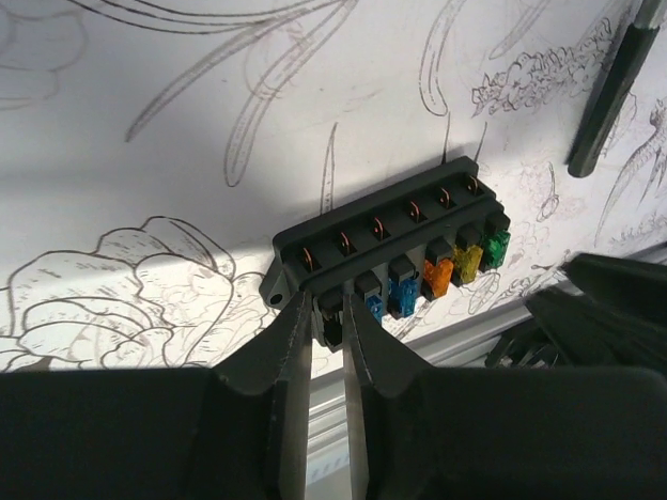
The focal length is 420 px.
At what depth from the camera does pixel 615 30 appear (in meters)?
0.188

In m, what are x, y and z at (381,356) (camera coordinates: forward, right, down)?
(0.087, 0.010, 0.022)

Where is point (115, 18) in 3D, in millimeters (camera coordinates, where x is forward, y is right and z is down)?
(90, -48, -51)

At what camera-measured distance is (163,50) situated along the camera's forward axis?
9.9cm

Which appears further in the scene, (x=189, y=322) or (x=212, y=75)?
(x=189, y=322)

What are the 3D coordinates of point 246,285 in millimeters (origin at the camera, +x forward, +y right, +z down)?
(166, -35, 14)

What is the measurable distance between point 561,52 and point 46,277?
0.212 m

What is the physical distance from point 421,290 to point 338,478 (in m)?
0.275

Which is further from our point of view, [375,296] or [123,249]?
[375,296]

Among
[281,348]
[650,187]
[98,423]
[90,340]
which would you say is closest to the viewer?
[98,423]

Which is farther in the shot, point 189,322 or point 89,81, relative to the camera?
point 189,322

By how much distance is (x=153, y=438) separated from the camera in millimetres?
31

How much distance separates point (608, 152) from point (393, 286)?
7.87 inches

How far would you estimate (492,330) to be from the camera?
36.1 centimetres

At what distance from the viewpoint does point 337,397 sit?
0.922ft

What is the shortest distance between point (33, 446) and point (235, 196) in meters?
0.111

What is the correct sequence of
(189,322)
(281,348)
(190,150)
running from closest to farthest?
(281,348) → (190,150) → (189,322)

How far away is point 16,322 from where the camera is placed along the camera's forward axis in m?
0.123

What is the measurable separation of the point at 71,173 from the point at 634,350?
176 millimetres

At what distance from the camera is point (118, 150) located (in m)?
0.108

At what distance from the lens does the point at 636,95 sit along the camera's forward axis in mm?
238

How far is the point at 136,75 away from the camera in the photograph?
99 millimetres

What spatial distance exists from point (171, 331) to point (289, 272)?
5.2 cm
